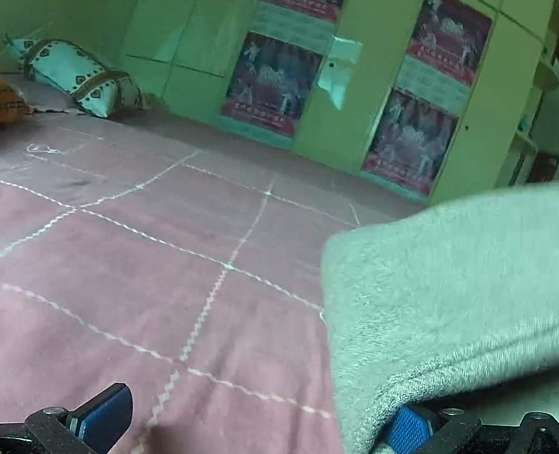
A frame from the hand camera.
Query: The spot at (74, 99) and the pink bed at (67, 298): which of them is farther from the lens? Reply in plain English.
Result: In terms of distance to the camera, between the spot at (74, 99) and the pink bed at (67, 298) the larger belongs to the spot at (74, 99).
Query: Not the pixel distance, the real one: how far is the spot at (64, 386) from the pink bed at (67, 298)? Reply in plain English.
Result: The distance of the spot at (64, 386) from the pink bed at (67, 298) is about 7.5 centimeters.
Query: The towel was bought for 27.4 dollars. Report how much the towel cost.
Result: The towel cost 27.4 dollars.
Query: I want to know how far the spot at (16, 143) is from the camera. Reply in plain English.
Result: From the lens, the spot at (16, 143) is about 47.5 centimeters away.
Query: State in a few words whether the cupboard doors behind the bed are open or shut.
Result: They look shut
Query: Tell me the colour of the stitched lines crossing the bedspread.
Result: White or cream
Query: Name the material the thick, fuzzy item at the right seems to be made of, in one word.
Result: Fabric
